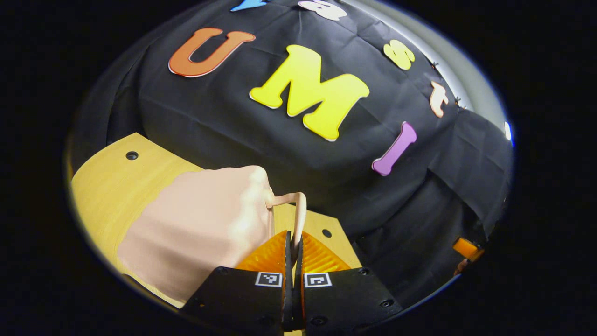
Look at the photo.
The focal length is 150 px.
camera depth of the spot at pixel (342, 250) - 0.51 metres
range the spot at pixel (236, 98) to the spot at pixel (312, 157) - 0.33 metres
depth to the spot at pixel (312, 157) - 0.50 metres
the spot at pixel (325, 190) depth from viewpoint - 0.60 metres
